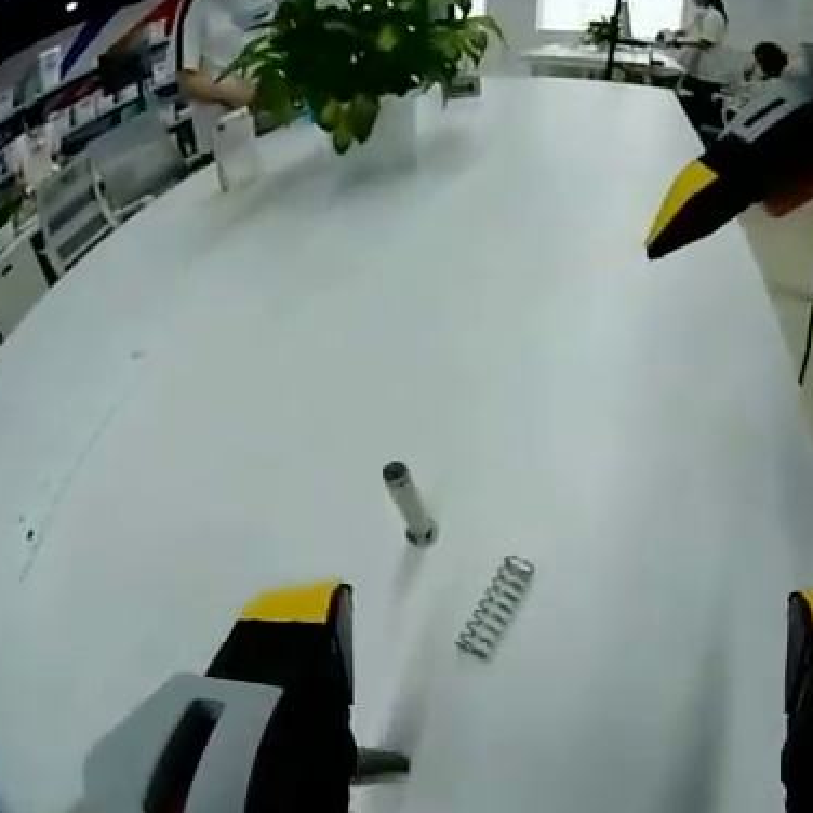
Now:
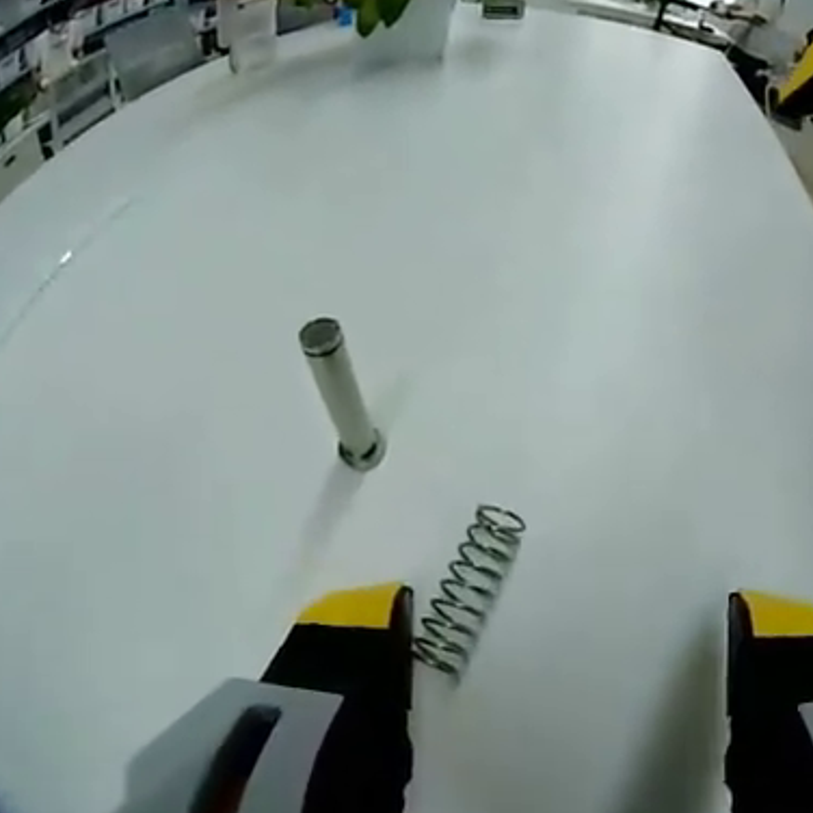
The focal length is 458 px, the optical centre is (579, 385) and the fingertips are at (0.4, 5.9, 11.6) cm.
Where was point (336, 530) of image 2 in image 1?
[411, 595]
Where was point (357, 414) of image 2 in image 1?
[419, 509]
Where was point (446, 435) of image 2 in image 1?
[477, 515]
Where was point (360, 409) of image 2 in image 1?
[420, 506]
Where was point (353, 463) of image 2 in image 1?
[417, 543]
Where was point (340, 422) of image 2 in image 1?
[407, 515]
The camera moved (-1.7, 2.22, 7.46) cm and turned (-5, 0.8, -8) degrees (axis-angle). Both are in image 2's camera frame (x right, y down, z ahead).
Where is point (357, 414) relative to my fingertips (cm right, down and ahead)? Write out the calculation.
Same point in image 1: (419, 509)
Lens distortion: large, but it has little effect on this depth
Without the rotation = (419, 509) rotated by (5, -0.8, 8) degrees = (402, 444)
Disparity in x = 402 - 357 = 45 px
Pixels from centre = 402 - 579 = -177 px
Depth = (focal length * move right - pixels from centre * move ahead) / disparity = (458 * (-1.7) - (-177) * 7.46) / 45 = (-778.6 - (-1320.42)) / 45 = 541.82 / 45 = 12.0 cm
Right of the camera: about -6.3 cm
Down from the camera: about 0.8 cm
From the fingertips = (right, down, depth) - fingertips = (-6.3, 0.8, 12.0) - (0.4, 5.9, 11.6) = (-6.7, -5.1, 0.4) cm
Between the fingers? no
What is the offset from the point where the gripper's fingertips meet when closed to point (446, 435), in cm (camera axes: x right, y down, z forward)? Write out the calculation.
Same point in image 1: (477, 515)
Lens distortion: too large to triangulate
Estimated depth: about 15.4 cm
Right of the camera = (x - centre x) * depth / focal length = (446 - 579) * 15.4 / 458 = -4.5 cm
Down from the camera = (y - centre y) * depth / focal length = (435 - 385) * 15.4 / 458 = 1.7 cm
From the fingertips = (right, down, depth) - fingertips = (-4.5, 1.7, 15.4) - (0.4, 5.9, 11.6) = (-4.9, -4.2, 3.8) cm
Between the fingers? no
